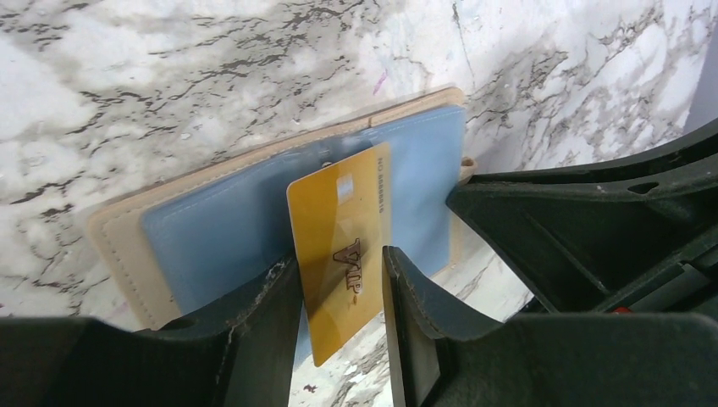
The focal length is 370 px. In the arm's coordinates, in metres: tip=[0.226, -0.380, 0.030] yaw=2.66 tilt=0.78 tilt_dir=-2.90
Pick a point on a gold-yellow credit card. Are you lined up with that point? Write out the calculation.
Gold-yellow credit card: at (339, 197)
Going straight down, the gripper lands at: (344, 254)
Error right in the image ≈ -0.003 m
Error up in the image ≈ 0.027 m
Image right, in the arm's axes = (cos(yaw), sin(yaw)) = (cos(2.66), sin(2.66)) = (-0.886, 0.463)
Image up, in the arm's axes = (-sin(yaw), cos(yaw)) = (-0.463, -0.886)
Move = error right × image right + error up × image up = -0.003 × (-0.886, 0.463) + 0.027 × (-0.463, -0.886) = (-0.010, -0.025) m
Goal = tip + move = (0.226, -0.380) + (-0.010, -0.025) = (0.216, -0.405) m
Length of the move = √((-0.010)² + (-0.025)²) = 0.027 m
Lined up (within 0.02 m)? 0.027 ≥ 0.02, so no
